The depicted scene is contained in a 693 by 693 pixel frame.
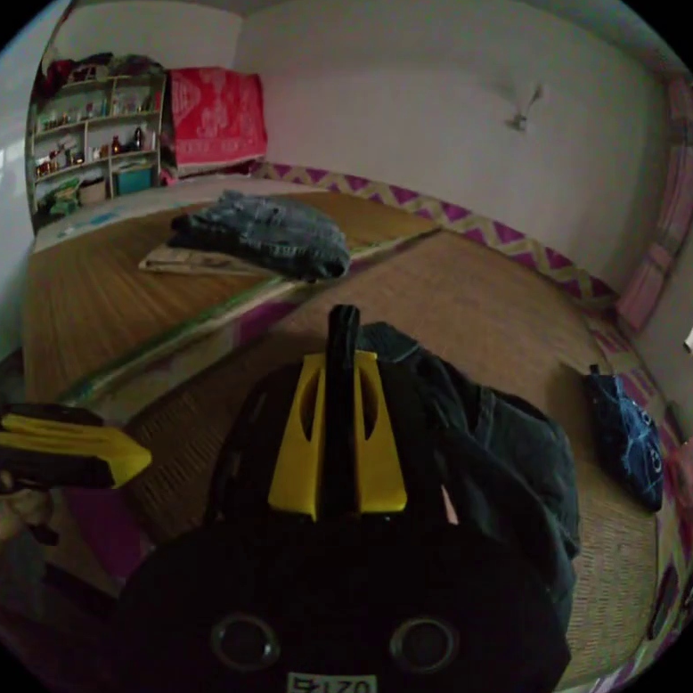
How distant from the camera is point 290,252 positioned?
0.505m

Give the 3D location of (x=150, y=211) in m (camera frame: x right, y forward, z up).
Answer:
(-0.910, 0.866, 0.644)

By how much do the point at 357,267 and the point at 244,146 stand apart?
7.147 feet

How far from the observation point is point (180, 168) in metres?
1.465

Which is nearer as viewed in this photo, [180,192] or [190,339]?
[190,339]

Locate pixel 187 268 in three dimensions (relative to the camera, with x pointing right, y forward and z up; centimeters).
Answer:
(-36.8, 50.2, 18.4)

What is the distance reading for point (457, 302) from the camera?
0.648 m

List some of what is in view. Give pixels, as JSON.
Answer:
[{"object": "black pants", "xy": [491, 462]}]

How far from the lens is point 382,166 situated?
1.595 meters

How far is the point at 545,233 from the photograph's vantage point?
1.284 m

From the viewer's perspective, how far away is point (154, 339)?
1.122ft

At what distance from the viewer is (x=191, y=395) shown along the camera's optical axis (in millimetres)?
290

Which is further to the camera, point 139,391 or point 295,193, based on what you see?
point 295,193

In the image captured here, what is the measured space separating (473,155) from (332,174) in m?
1.098

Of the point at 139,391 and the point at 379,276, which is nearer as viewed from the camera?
the point at 139,391

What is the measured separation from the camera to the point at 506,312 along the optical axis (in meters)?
0.690

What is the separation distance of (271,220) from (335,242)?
15.8 cm

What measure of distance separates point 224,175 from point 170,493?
252.9cm
